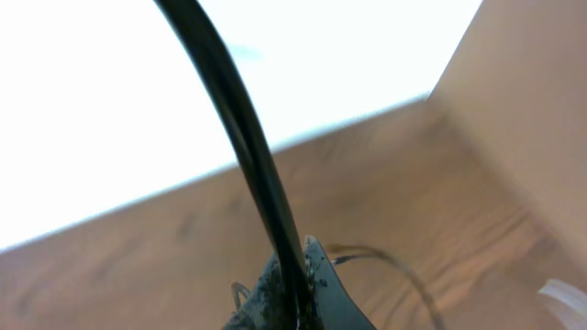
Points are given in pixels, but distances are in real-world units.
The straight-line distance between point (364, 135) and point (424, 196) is 16.1 cm.
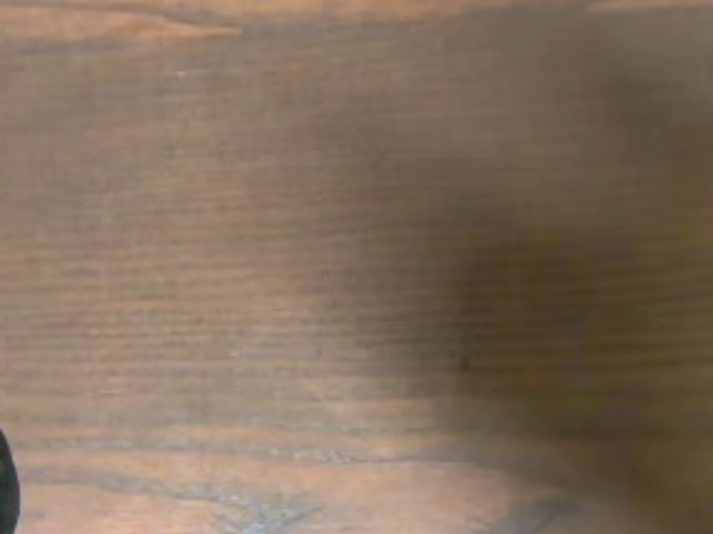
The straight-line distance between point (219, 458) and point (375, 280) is 7.8 cm.
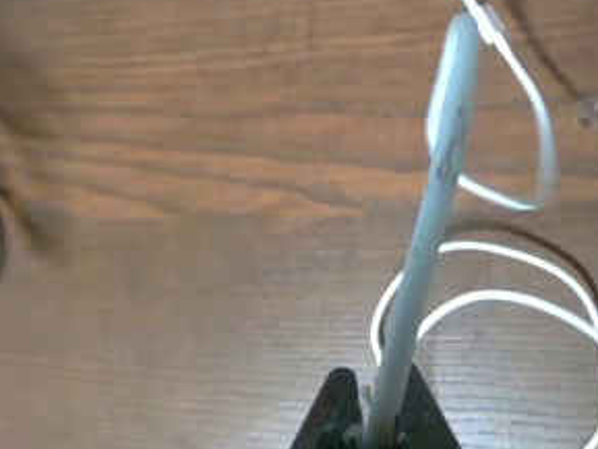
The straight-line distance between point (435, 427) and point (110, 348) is 32.4 cm.
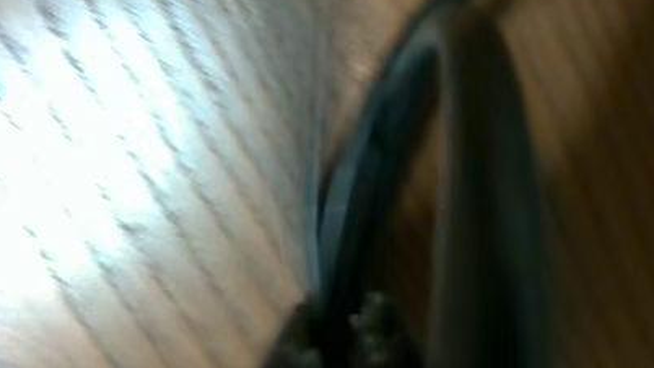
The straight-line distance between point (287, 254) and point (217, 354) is 2.7 cm.
